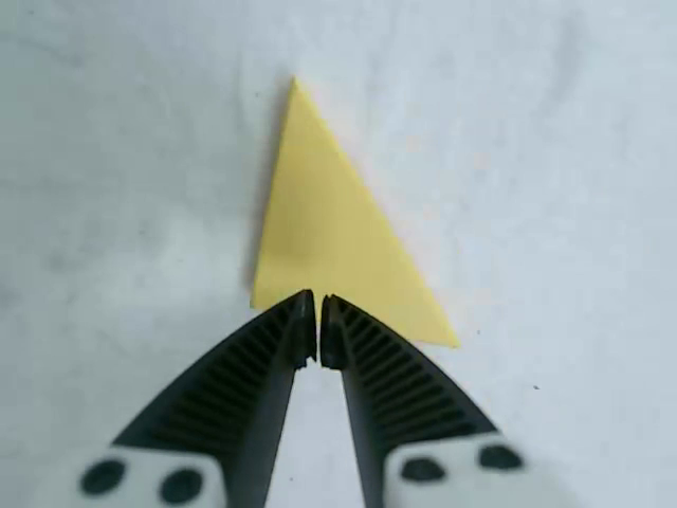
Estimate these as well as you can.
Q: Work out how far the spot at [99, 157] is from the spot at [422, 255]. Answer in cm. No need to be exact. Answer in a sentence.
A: As the crow flies, the spot at [99, 157] to the spot at [422, 255] is 10 cm.
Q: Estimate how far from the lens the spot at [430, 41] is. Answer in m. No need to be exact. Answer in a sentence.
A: The spot at [430, 41] lies at roughly 0.13 m from the camera.
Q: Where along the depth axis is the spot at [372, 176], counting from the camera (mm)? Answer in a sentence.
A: The camera sees the spot at [372, 176] at a depth of 149 mm.
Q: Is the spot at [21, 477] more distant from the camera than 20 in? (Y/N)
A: N
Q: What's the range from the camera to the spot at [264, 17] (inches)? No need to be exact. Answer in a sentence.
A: Measured from the camera, the spot at [264, 17] is 5 in away.
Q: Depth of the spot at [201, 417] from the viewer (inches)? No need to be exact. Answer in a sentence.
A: The camera sees the spot at [201, 417] at a depth of 4 in.
